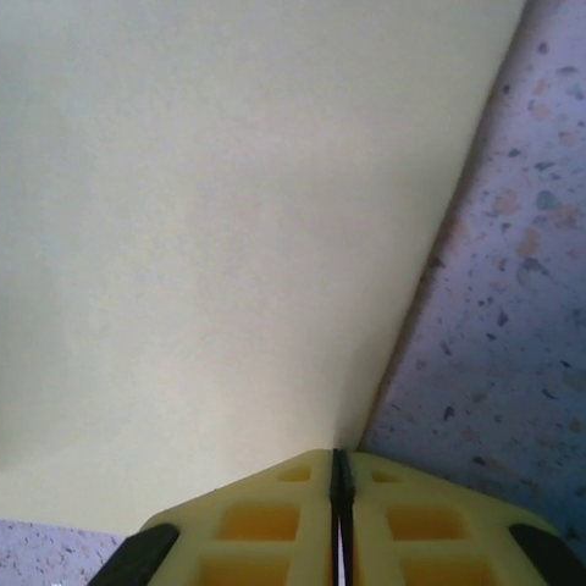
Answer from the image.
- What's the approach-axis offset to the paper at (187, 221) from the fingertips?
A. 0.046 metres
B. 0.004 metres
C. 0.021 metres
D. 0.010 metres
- C.
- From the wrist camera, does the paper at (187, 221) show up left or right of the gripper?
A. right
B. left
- B.
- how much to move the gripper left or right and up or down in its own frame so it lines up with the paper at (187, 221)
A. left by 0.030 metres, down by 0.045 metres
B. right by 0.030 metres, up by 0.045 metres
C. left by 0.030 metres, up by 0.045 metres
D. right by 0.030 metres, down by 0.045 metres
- C.
